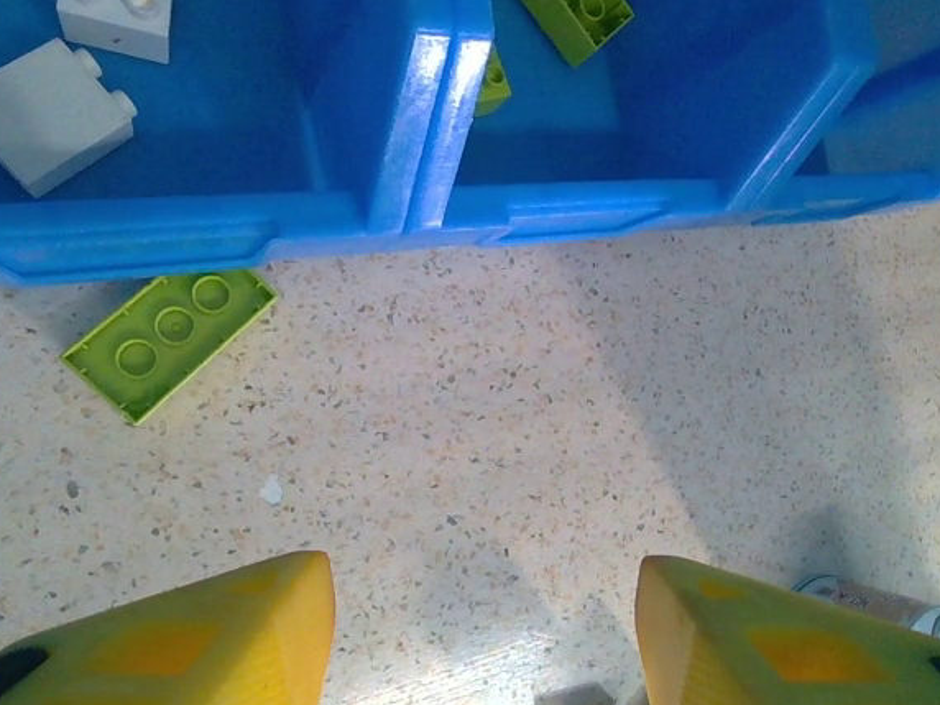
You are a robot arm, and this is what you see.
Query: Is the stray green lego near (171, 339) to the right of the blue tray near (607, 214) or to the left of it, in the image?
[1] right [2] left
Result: 2
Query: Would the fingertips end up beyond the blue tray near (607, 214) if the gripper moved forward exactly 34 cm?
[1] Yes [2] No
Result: 1
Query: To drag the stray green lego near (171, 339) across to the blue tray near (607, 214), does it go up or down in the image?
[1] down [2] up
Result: 2
